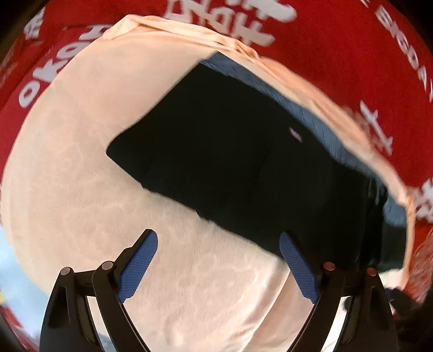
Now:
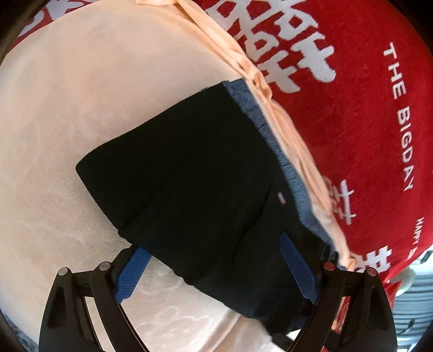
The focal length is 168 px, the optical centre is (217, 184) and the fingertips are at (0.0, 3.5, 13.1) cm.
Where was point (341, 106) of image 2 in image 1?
[317, 34]
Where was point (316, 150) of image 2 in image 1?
[321, 84]
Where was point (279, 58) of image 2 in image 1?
[241, 21]
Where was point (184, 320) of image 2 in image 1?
[226, 271]
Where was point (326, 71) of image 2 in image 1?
[284, 9]
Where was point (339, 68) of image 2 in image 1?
[293, 1]
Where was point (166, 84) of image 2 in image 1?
[159, 83]
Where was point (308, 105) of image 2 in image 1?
[289, 46]
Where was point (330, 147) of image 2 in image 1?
[331, 75]
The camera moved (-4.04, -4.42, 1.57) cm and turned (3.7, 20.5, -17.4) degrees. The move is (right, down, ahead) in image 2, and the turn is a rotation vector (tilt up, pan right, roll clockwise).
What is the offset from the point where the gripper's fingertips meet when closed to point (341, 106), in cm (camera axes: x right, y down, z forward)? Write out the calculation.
Same point in image 1: (317, 34)
Lens distortion: too large to triangulate
Estimated depth ~ 16.9 cm
Right of the camera ~ 17.5 cm
Down from the camera ~ -10.9 cm
Offset = (right, down, depth) - fingertips = (17.5, -10.9, 16.9) - (0.0, 3.5, 13.1) = (17.5, -14.4, 3.8) cm
Is that point where the fingertips would close? no
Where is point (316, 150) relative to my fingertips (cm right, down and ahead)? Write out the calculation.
Same point in image 1: (321, 84)
Lens distortion: too large to triangulate
Estimated depth ~ 24.3 cm
Right of the camera ~ 16.6 cm
Down from the camera ~ -5.7 cm
Offset = (right, down, depth) - fingertips = (16.6, -5.7, 24.3) - (0.0, 3.5, 13.1) = (16.6, -9.2, 11.2) cm
Is that point where the fingertips would close? no
